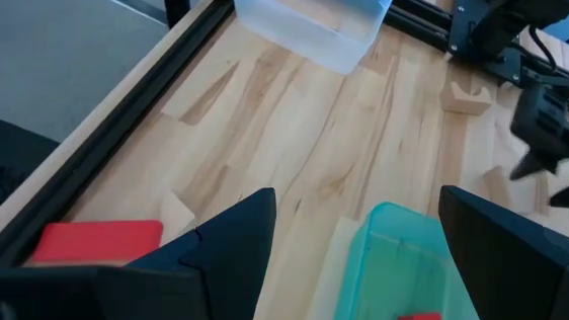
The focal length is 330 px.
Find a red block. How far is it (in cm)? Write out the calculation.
Pixel: (96, 241)
Endpoints: (37, 245), (159, 242)
Apparent size = sqrt((159 - 37)**2 + (245 - 242)**2) = 122 px
True size ~ 9.4 cm
Depth = focal length * true size / apparent size = 330 * 9.4 / 122 = 25.4 cm
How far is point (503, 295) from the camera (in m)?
0.074
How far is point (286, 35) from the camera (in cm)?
41.9
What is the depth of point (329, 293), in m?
0.307
